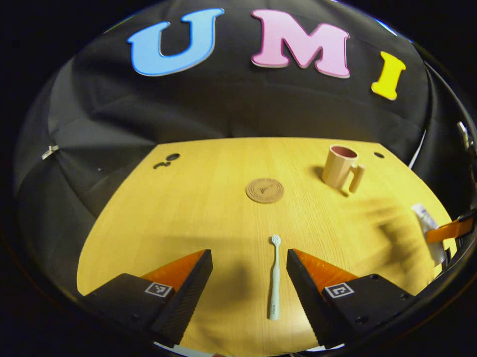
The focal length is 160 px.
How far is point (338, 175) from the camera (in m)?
0.347
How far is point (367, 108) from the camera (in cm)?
47.0
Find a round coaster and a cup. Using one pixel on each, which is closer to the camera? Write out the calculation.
Round coaster: at (265, 190), depth ≈ 36.9 cm
Cup: at (342, 157), depth ≈ 31.1 cm
Compare the depths: 31.1 < 36.9
Closer: cup
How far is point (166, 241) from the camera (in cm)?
25.2
